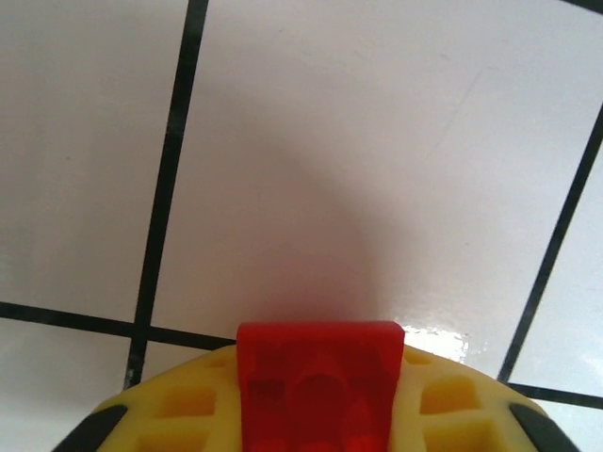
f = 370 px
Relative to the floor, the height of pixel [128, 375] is 0.0 cm.
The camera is 8.6 cm above the floor.
